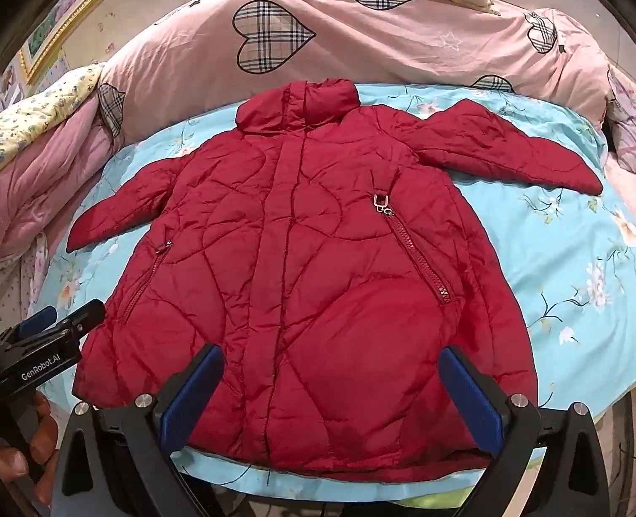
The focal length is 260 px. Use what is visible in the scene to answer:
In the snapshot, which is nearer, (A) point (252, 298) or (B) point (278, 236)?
(A) point (252, 298)

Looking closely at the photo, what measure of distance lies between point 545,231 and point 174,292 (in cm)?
42.1

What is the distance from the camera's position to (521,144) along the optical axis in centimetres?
28.7

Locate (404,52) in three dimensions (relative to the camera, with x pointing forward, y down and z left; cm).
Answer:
(39.2, -43.6, -17.5)

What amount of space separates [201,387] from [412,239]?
0.203m

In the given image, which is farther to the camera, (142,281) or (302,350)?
(142,281)

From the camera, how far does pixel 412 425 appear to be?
119mm

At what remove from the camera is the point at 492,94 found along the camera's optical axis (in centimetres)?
39.7

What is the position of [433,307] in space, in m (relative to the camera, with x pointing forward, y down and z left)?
(0.168, 0.034, -0.082)

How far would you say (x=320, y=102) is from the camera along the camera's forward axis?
39.7cm

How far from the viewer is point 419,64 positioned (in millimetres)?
404

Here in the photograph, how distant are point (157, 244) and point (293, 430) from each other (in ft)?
0.841

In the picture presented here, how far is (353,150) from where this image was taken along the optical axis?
0.333m

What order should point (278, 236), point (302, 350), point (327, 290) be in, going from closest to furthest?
point (302, 350) → point (327, 290) → point (278, 236)

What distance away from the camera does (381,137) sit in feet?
1.092

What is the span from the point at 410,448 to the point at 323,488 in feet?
0.314

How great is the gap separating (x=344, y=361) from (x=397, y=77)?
564 mm

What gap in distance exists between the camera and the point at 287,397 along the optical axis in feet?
0.547

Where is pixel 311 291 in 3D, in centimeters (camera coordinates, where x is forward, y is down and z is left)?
(22.4, 2.9, 0.6)

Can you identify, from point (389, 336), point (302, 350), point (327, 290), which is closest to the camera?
point (389, 336)

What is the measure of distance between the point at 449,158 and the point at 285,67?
15.83 inches

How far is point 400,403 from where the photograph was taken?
0.424ft
